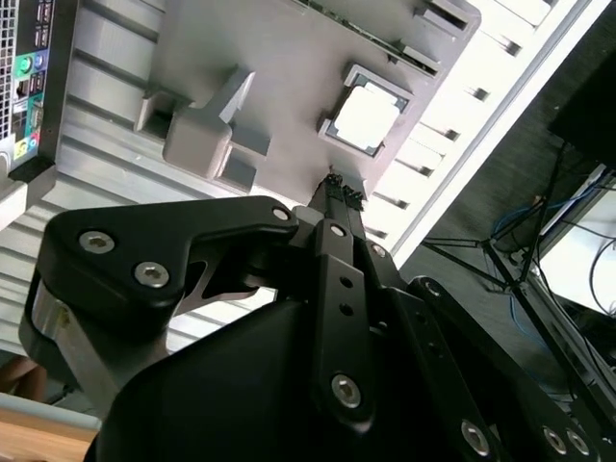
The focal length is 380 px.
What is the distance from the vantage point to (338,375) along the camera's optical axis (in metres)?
0.066

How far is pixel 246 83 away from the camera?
0.998 ft

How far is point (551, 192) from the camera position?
116.4 centimetres

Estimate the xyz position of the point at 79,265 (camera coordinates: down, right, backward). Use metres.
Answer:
(0.006, -0.041, -0.068)

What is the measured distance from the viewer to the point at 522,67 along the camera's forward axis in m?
0.309

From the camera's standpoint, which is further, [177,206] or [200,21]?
[200,21]

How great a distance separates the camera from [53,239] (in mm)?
70

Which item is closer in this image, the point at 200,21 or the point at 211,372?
the point at 211,372

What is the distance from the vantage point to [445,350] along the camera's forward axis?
0.278 ft

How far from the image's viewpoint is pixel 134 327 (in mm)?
70

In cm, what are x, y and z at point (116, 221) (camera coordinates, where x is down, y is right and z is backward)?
(-0.2, -4.0, -8.1)

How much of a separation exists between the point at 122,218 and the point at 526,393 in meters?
0.100

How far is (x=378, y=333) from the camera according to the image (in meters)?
0.092

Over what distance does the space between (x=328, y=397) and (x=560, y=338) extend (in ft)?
4.330

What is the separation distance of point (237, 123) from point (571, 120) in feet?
3.840

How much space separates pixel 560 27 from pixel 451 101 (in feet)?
0.307

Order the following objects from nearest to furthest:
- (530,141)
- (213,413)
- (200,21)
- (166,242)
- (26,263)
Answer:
(213,413) < (166,242) < (200,21) < (26,263) < (530,141)

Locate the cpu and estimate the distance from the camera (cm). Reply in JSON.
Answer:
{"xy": [366, 116], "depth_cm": 31.0}
